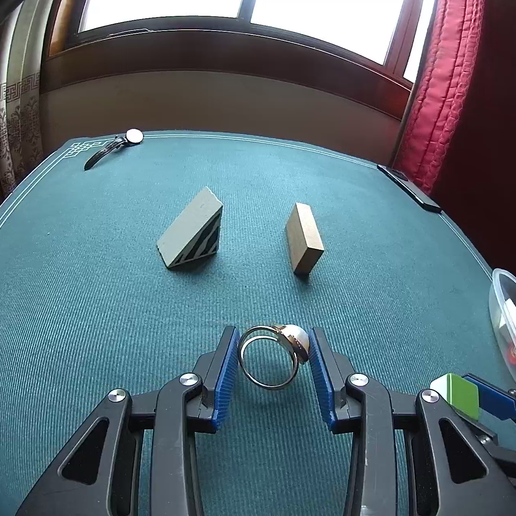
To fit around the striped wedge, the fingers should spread 4 centimeters.
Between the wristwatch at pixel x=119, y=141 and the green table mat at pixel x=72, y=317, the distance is 28 centimeters.
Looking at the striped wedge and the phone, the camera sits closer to the striped wedge.
